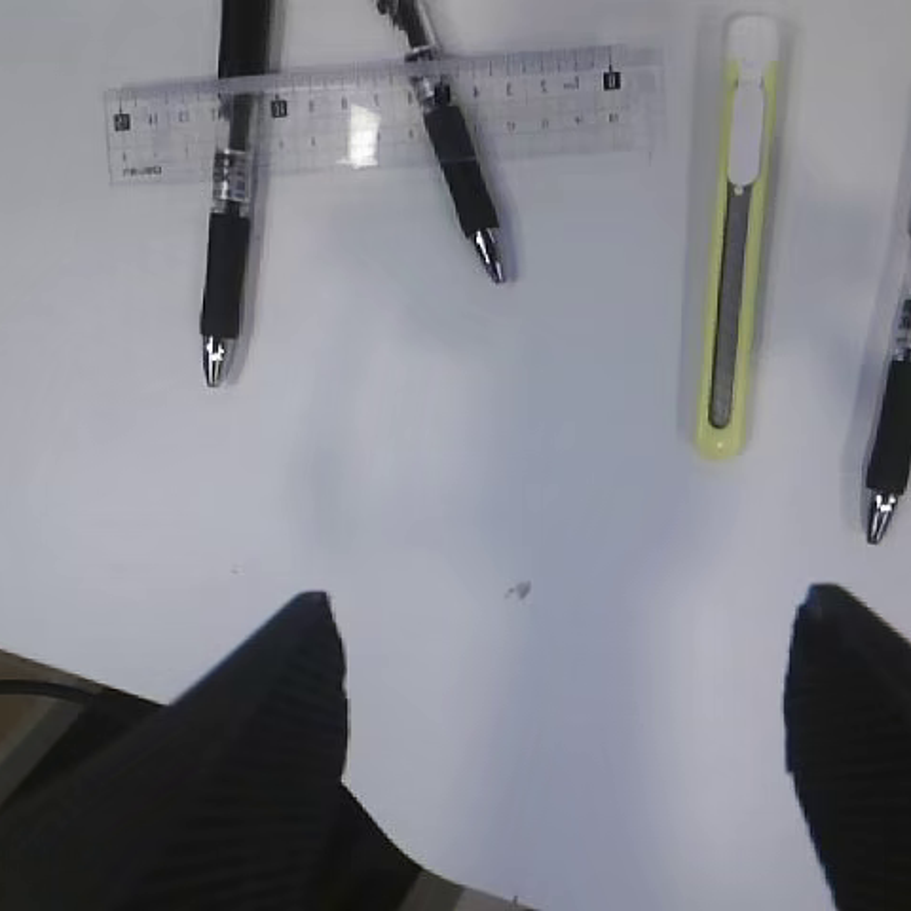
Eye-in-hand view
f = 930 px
* **the ruler located at (583, 99) above/below tool axis (wrist cam):** 5 centimetres up
* **the ruler located at (583, 99) left or right of hand:** right
* **the ruler located at (583, 99) z-depth:** 27 centimetres
